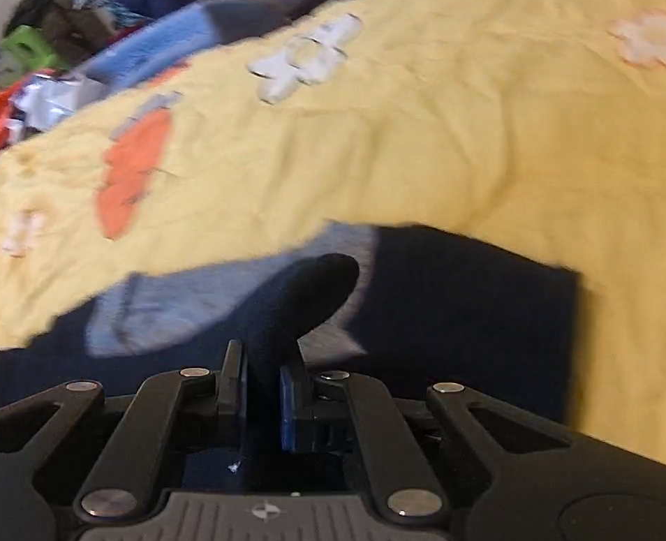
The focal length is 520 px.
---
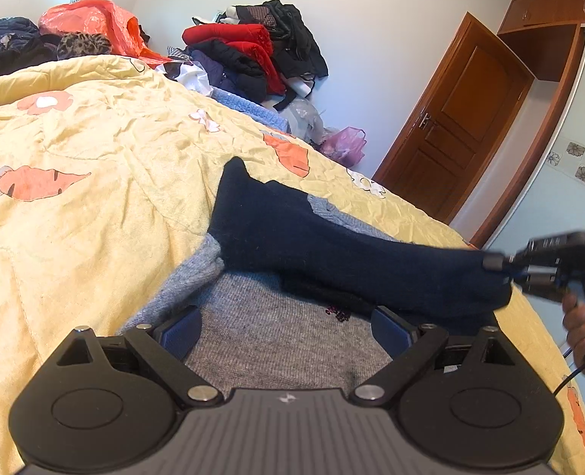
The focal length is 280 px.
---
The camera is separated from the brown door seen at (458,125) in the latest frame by 77.5 inches.
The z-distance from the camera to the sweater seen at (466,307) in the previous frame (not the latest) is 8.8 inches.
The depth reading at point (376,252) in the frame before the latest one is 10.5 inches.
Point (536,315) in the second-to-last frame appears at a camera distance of 8.0 inches.
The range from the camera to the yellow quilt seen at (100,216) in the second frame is 6.3 inches.
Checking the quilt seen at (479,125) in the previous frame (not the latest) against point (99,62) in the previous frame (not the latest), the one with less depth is the quilt seen at (479,125) in the previous frame (not the latest).
